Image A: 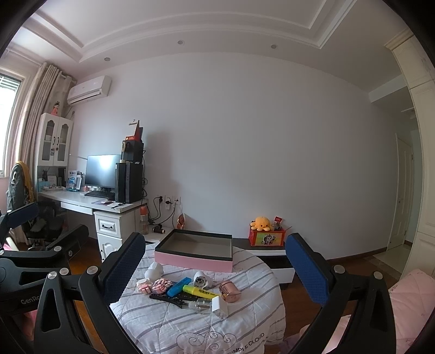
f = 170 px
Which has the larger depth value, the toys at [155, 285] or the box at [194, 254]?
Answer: The box
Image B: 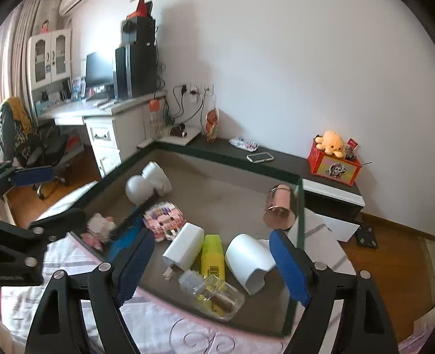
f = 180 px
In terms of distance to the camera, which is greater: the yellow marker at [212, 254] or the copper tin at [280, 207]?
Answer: The copper tin
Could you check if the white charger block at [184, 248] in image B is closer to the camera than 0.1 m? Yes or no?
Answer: No
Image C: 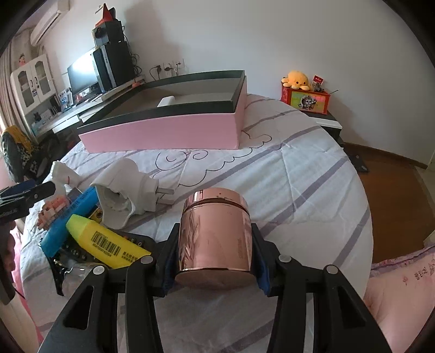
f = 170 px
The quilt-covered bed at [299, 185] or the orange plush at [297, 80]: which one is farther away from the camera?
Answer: The orange plush
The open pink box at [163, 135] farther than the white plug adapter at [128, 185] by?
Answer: Approximately 0.08 m
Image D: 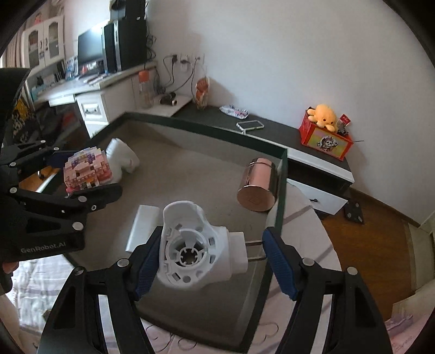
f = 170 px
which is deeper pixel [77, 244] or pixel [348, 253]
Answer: Pixel [348, 253]
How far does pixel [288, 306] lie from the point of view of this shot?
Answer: Approximately 0.13 m
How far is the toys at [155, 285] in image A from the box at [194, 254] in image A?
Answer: Approximately 0.19 m
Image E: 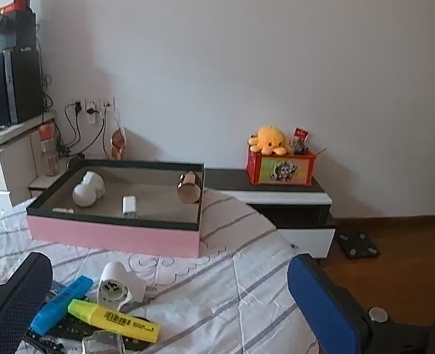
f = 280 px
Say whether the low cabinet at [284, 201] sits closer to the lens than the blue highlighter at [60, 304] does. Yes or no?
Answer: No
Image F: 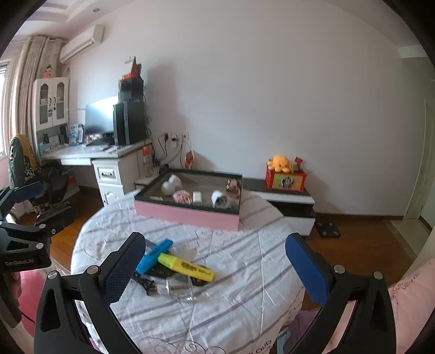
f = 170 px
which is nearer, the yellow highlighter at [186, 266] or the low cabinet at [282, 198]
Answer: The yellow highlighter
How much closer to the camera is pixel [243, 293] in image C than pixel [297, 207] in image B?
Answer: 0.14 m
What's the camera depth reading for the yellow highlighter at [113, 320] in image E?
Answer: Approximately 0.25 m
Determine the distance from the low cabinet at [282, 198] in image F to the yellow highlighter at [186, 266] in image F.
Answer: Approximately 1.09 m
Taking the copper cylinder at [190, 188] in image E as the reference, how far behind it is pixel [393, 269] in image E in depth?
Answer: Approximately 0.85 m
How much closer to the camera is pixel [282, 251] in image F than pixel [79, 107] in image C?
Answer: 0.49 m
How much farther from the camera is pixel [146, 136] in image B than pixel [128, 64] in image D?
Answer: 0.37 m
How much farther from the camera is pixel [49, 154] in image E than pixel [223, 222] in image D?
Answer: 1.00 m
